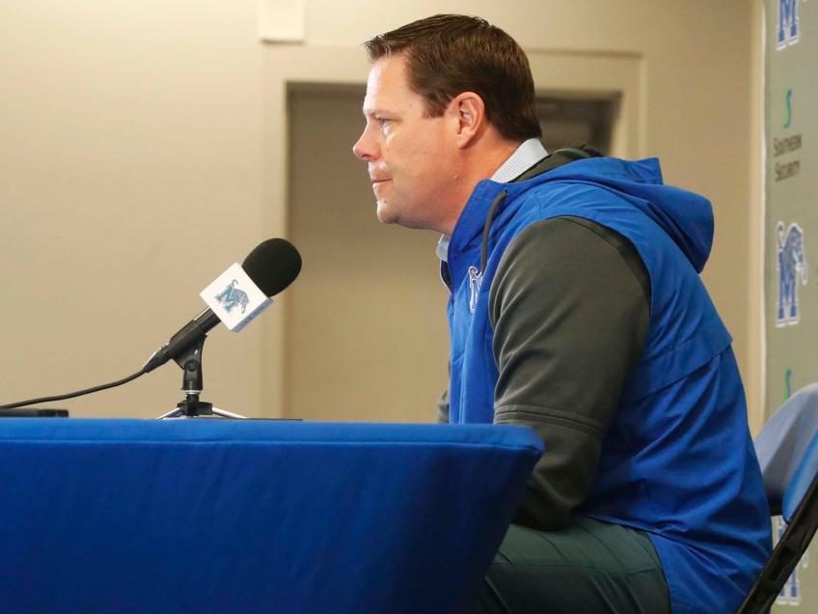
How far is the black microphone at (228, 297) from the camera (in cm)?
721.5
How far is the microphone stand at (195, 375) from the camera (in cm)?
713.6
